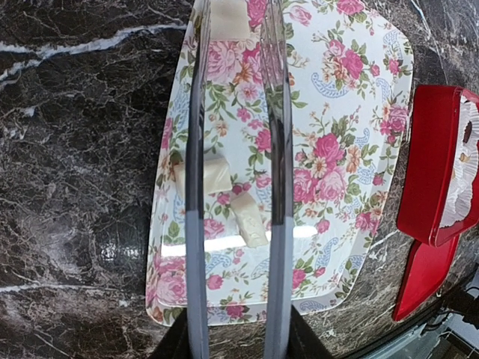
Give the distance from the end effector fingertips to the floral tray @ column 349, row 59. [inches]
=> roughly 8.2 inches
